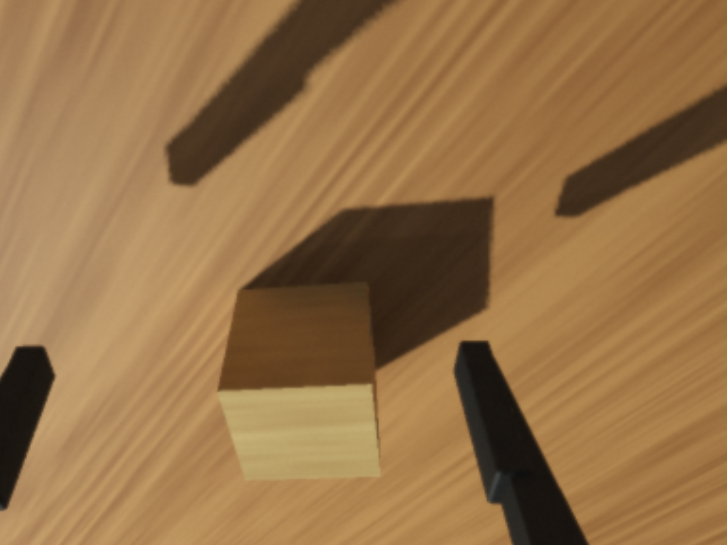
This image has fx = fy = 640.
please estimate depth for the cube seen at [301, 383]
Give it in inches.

5.8 inches from the camera.

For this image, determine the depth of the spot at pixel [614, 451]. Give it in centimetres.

Maybe 22.3 centimetres.

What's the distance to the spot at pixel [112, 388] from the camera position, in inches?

Close to 7.9 inches.

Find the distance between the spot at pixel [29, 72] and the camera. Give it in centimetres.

It's roughly 13.3 centimetres from the lens.

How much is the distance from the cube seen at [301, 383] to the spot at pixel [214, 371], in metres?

Around 0.058 metres.

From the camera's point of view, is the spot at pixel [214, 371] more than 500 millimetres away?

no

